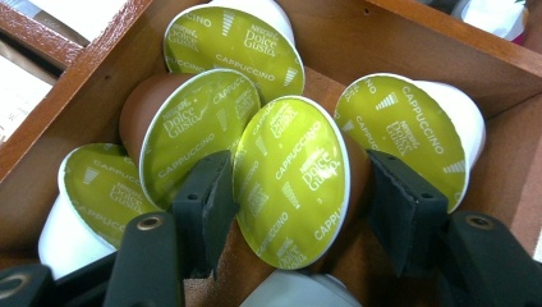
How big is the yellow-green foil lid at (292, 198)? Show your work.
Real size ≈ 4.9 cm
Opposite edges: (292, 96), (292, 269)
Apparent size = 269 - 96 = 173 px
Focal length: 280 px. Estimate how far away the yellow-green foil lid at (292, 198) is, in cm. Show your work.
Depth = focal length · real size / apparent size = 280 · 4.9 / 173 = 7.9 cm
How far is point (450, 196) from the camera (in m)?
0.080
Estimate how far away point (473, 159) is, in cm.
8.6
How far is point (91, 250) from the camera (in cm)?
7.1
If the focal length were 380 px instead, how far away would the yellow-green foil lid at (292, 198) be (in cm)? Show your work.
Depth = focal length · real size / apparent size = 380 · 4.9 / 173 = 10.8 cm
